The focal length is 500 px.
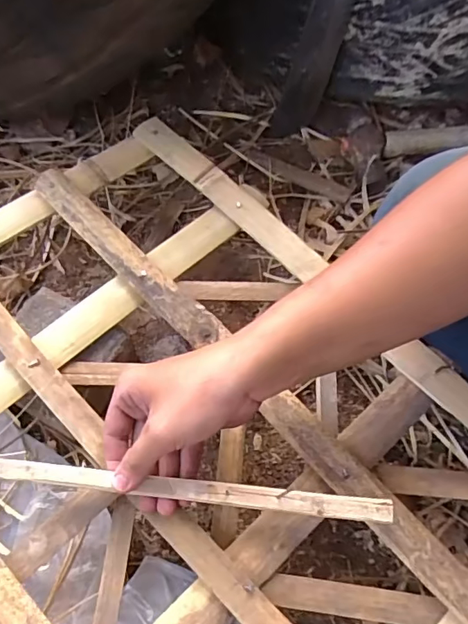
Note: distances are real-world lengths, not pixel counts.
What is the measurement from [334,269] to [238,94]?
0.371 m

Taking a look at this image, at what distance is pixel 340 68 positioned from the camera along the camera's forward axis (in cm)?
55.7

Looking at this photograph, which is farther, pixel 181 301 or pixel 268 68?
pixel 268 68

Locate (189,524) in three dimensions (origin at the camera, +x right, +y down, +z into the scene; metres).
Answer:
(-0.032, 0.148, 0.329)

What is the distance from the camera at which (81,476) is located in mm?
313

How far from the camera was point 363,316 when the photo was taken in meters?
0.315

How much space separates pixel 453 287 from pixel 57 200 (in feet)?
1.026

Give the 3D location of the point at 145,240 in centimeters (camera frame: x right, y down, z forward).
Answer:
(-9.5, -7.1, 51.5)

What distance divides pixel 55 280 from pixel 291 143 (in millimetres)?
306

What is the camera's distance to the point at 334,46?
53.4 cm

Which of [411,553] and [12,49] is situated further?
[12,49]

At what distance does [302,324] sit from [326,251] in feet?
0.744

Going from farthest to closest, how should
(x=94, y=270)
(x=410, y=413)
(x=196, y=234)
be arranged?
(x=94, y=270), (x=196, y=234), (x=410, y=413)

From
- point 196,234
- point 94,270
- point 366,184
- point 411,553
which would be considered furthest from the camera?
point 366,184

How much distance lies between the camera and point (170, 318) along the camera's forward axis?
0.396 metres

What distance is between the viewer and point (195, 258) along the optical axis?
0.439 metres

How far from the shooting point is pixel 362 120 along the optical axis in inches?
23.50

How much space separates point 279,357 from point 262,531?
0.441 ft

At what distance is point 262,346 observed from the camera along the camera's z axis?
11.82 inches

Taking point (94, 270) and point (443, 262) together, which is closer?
point (443, 262)

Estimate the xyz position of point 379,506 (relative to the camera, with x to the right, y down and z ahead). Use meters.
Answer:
(0.094, 0.131, 0.335)

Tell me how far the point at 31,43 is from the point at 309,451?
0.402m

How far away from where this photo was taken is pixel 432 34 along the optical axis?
0.522 metres
